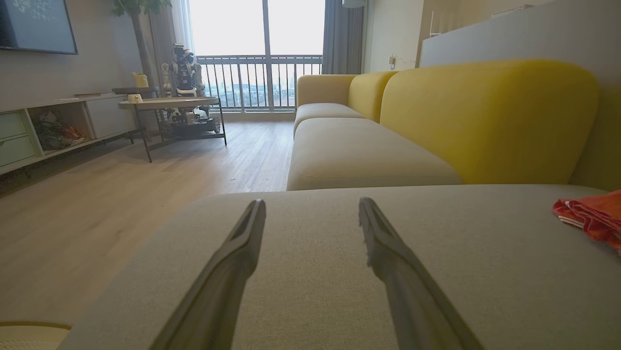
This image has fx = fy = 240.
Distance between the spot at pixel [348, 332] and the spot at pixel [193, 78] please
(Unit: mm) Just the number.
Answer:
3038
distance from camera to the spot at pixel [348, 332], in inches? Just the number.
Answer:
9.2
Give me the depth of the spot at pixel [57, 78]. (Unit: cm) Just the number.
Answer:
190.7
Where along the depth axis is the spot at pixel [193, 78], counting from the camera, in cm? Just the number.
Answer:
261.0
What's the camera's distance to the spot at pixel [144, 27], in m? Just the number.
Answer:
2.812
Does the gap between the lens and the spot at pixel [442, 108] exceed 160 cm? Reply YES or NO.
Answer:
NO
